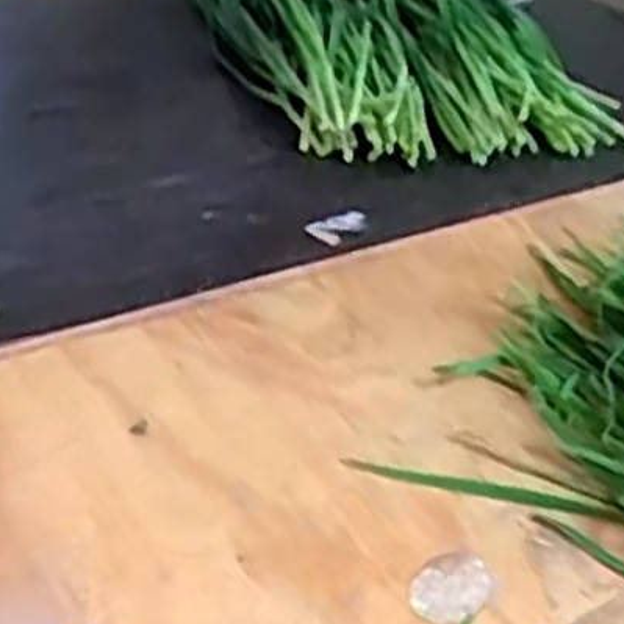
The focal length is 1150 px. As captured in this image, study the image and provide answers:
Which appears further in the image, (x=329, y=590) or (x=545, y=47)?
(x=545, y=47)

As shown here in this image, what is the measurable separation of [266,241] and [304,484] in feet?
0.813

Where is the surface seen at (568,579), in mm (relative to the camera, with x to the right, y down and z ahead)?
(120, 125, 529)

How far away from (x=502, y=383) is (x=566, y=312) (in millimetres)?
78

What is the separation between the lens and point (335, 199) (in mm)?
862

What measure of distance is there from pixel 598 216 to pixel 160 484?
1.271 feet

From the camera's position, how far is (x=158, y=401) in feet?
1.997

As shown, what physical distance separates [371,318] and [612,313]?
142 mm

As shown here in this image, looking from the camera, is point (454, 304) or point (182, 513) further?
point (454, 304)

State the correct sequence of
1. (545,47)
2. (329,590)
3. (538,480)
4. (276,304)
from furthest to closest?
1. (545,47)
2. (276,304)
3. (538,480)
4. (329,590)

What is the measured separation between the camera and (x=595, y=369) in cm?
63.8

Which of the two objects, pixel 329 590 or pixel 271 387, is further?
pixel 271 387

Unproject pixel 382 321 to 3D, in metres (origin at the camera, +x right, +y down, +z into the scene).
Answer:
(0.042, 0.006, 0.680)

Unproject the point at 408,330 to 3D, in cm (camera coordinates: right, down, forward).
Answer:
(5.7, 1.1, 67.4)

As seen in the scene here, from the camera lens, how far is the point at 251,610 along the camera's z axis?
1.640ft

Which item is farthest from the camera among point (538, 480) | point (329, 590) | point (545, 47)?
point (545, 47)

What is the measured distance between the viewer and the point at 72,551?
0.524 meters

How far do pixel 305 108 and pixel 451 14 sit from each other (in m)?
0.182

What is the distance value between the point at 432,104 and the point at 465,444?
41.5 cm

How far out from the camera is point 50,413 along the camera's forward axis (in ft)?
1.950

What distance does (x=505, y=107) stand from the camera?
90.2 centimetres

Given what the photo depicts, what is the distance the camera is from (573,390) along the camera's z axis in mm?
628

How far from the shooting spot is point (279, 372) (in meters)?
0.638
